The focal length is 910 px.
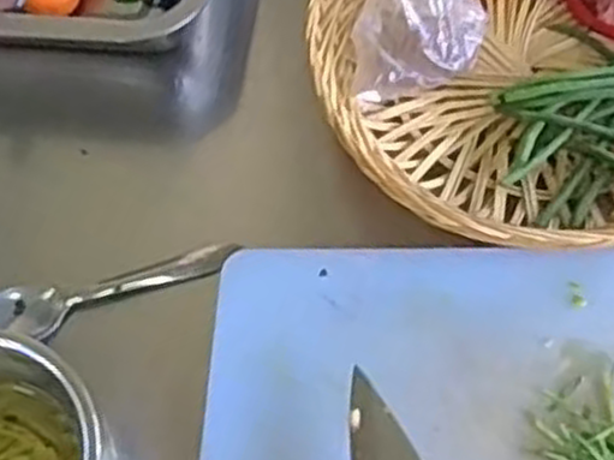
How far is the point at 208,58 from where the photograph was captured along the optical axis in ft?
1.77

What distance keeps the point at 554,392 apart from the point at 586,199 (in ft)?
0.30

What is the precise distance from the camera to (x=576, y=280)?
40.5 centimetres

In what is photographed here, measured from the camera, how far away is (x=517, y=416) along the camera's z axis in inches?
15.10

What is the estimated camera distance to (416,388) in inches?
15.52

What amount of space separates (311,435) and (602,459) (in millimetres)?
117

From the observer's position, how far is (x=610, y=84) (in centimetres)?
43.2

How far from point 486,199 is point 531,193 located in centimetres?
2.2

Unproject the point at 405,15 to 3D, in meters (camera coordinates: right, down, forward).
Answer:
(0.048, -0.103, 0.425)

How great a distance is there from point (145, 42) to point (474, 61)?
170mm

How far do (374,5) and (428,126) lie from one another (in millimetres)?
66

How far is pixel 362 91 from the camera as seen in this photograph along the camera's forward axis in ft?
1.43

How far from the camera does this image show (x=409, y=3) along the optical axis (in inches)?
16.90

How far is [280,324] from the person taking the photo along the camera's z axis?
41.0 cm

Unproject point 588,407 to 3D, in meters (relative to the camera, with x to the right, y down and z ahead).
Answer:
(0.117, 0.072, 0.381)

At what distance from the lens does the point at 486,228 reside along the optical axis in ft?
1.29

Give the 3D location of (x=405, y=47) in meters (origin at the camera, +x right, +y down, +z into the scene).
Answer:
(0.048, -0.088, 0.429)
